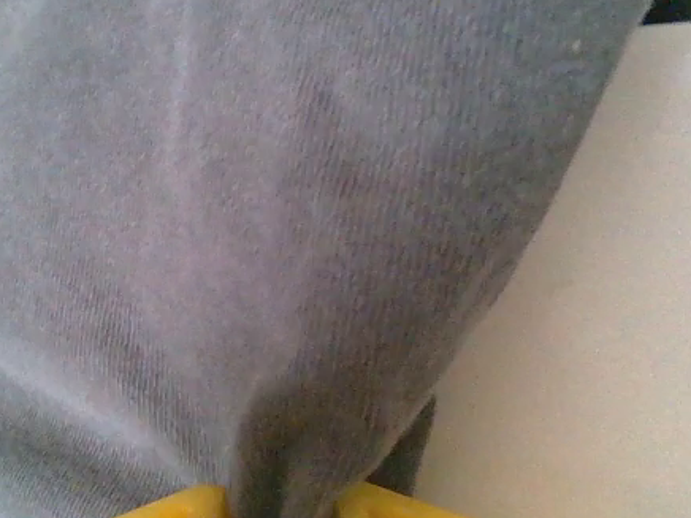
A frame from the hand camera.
* **TCP approach distance the shirt seen at column 152, row 168 (millimetres):** 55
* **TCP aim correction toward the shirt seen at column 152, row 168 (millimetres; use signs: + is right and up):** -24, 37
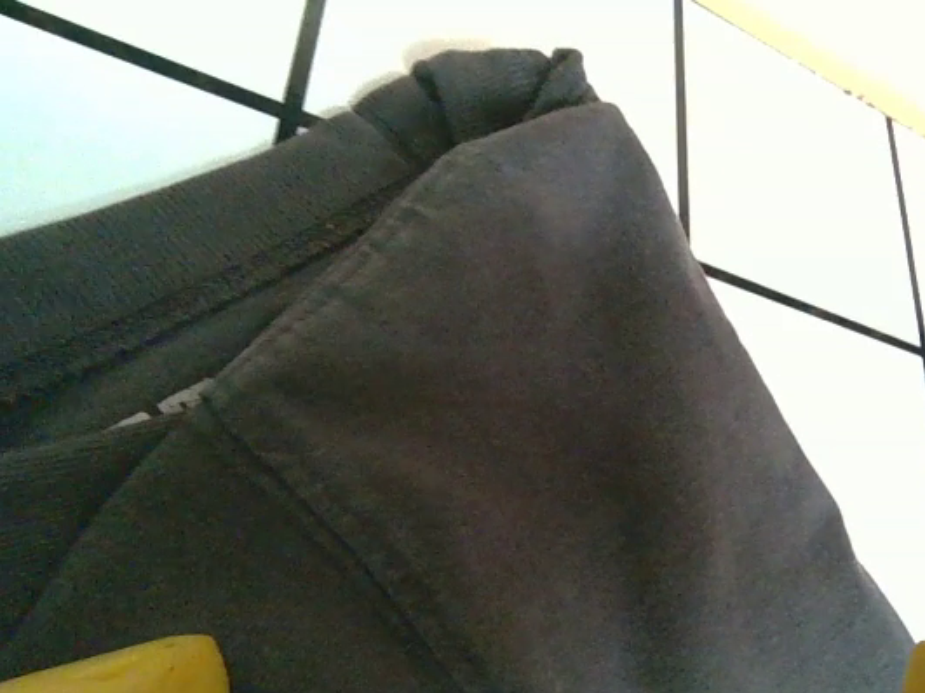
* **TCP approach distance the cloth seen at column 523, row 436 (millimetres):** 43
* **TCP aim correction toward the cloth seen at column 523, row 436 (millimetres; use signs: + is right and up):** -7, 14
